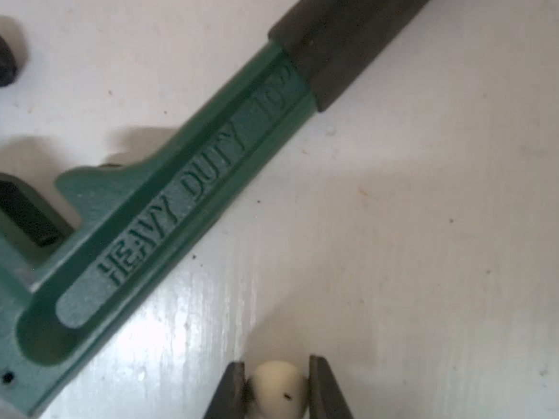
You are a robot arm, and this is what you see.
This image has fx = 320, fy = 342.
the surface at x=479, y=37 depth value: 89 millimetres
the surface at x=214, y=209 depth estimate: 84 millimetres
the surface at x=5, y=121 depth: 94 millimetres
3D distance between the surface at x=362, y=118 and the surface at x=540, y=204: 57 millimetres
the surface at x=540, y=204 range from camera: 94 millimetres
